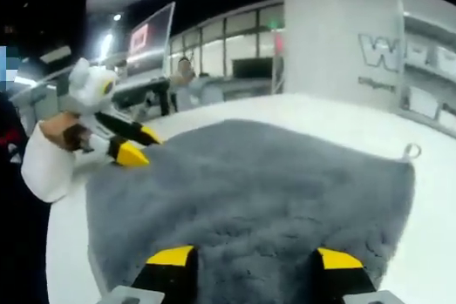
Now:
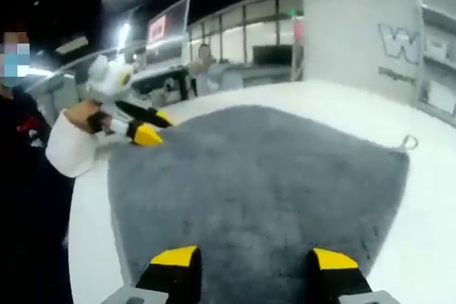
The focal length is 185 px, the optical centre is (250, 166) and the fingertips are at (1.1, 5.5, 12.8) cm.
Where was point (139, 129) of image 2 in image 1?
[121, 147]
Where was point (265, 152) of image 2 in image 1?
[261, 169]
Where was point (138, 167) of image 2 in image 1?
[121, 191]
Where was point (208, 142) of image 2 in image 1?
[198, 160]
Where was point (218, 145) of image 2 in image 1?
[208, 164]
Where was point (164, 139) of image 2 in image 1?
[149, 159]
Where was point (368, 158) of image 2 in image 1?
[370, 168]
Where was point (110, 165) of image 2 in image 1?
[88, 189]
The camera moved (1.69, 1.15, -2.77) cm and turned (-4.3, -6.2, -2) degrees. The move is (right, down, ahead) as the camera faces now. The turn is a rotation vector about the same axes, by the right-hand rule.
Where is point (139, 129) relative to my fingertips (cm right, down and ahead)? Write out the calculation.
Match in image 1: (121, 147)
Lens distortion: too large to triangulate
Depth by eye: about 25.1 cm
Right of the camera: about -17.7 cm
Down from the camera: about -5.9 cm
Offset = (right, down, depth) - fingertips = (-17.7, -5.9, 25.1) - (1.1, 5.5, 12.8) = (-18.8, -11.4, 12.3) cm
Between the fingers? no
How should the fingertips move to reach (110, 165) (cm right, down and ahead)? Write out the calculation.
Match in image 1: (88, 189)
Lens distortion: too large to triangulate
Depth by eye: about 22.5 cm
Right of the camera: about -21.6 cm
Down from the camera: about -0.2 cm
Offset = (right, down, depth) - fingertips = (-21.6, -0.2, 22.5) - (1.1, 5.5, 12.8) = (-22.7, -5.7, 9.7) cm
Between the fingers? no
